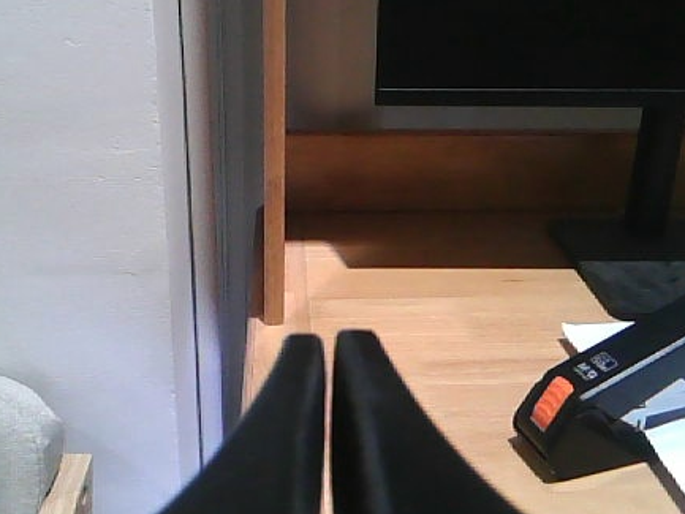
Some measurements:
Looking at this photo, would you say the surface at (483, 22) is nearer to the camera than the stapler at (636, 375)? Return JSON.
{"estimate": false}

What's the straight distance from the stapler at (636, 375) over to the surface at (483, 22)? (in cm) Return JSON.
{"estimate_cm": 26.2}

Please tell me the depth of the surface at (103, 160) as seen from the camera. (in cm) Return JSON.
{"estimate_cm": 51.3}

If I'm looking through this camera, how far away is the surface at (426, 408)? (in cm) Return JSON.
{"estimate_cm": 50.4}

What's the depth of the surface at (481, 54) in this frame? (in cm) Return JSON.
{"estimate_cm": 55.9}

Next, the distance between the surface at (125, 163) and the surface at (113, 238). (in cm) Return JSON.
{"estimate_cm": 5.6}

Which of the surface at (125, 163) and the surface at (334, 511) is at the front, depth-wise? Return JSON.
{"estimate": "surface at (334, 511)"}

